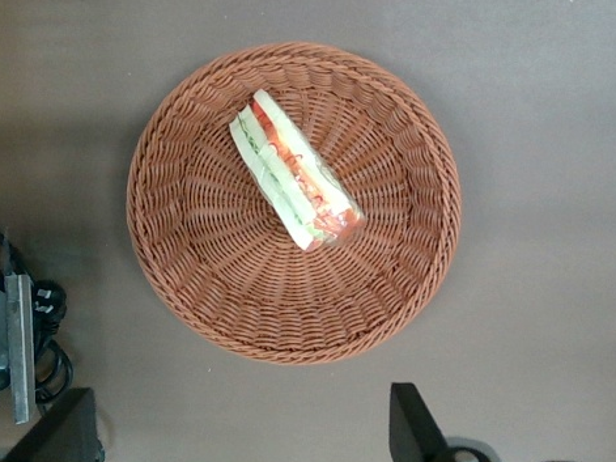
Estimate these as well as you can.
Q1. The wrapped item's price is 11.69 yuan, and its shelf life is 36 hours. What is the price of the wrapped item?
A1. The wrapped item's price is 11.69 yuan.

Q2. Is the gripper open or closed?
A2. Open

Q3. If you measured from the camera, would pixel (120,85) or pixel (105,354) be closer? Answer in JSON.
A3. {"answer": "pixel (120,85)"}

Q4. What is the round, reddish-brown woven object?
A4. A wicker basket

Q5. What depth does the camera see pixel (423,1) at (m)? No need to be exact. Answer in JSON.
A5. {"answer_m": 0.44}

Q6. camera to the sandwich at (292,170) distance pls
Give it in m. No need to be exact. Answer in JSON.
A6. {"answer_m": 0.39}

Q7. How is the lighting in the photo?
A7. The lighting is soft and a bit dim, with the left side darker than the right.

